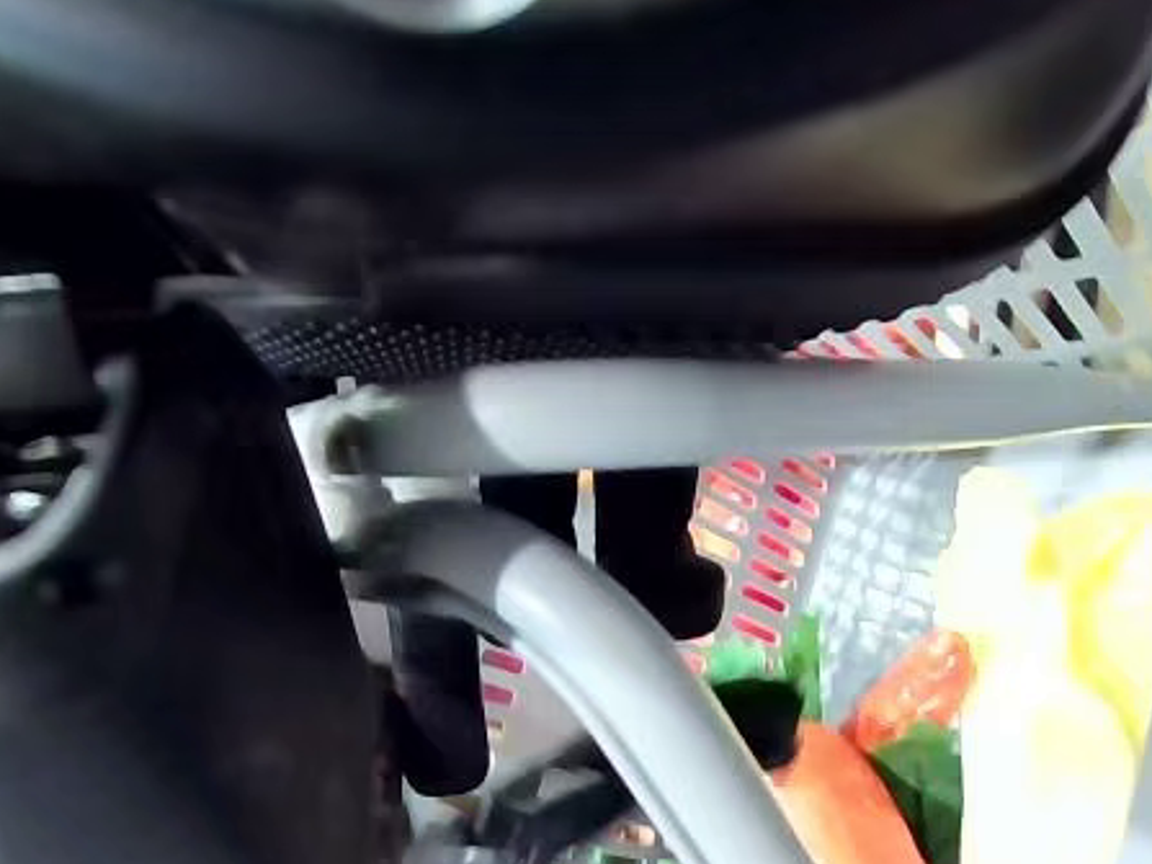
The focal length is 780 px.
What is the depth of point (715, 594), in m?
0.13
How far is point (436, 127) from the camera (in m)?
0.04
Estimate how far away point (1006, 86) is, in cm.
4.7
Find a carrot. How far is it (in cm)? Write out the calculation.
Pixel: (923, 687)
Endpoints: (864, 748), (970, 651)
Size in pixels = √((970 − 864)² + (748 − 651)²) = 144 px
Actual size ≈ 6.0 cm
Distance from the camera = focal length × actual size / size in pixels = 780 × 6.0 / 144 = 32.5 cm
